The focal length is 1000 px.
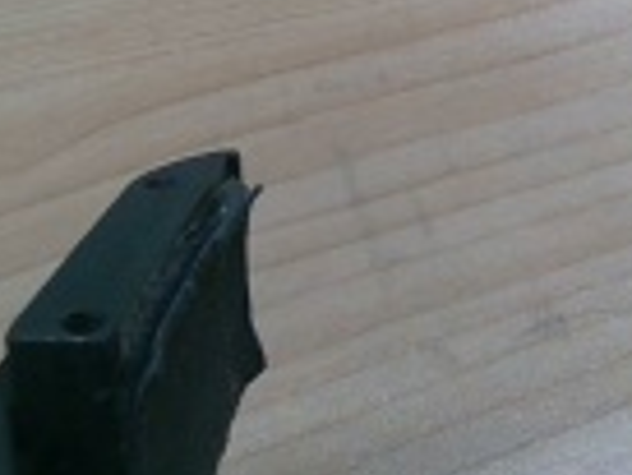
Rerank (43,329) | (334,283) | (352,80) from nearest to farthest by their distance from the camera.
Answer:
(43,329)
(334,283)
(352,80)

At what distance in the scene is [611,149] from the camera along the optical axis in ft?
0.524

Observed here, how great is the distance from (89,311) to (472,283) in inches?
3.32

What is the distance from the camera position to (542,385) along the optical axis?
138 mm

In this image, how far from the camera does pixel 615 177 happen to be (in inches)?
6.17

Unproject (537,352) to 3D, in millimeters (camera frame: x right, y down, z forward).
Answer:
(32, 16, 141)

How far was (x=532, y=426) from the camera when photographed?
135 mm

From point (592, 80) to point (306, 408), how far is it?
0.248ft

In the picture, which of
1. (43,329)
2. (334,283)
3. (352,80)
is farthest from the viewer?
(352,80)

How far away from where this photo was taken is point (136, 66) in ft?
0.589

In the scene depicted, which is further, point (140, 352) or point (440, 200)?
point (440, 200)

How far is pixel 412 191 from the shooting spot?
6.26 inches

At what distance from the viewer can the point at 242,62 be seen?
0.178 metres

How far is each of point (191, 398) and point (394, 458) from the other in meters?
0.056

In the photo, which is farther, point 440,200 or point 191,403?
point 440,200

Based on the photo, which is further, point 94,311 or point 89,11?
point 89,11

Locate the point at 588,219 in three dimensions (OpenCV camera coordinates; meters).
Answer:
(0.043, -0.003, 0.153)

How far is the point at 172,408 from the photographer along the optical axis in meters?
0.080

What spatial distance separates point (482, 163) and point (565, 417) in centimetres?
4.5

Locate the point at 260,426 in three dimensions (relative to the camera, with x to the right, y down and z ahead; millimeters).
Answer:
(-7, 25, 139)

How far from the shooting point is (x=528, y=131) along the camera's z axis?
0.164 m
